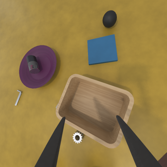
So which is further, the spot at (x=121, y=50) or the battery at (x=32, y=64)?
The battery at (x=32, y=64).
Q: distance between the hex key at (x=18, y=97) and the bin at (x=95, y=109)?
0.301 m.
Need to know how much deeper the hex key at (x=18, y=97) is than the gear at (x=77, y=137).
0.086 m.
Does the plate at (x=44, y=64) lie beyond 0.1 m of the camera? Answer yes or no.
Yes.
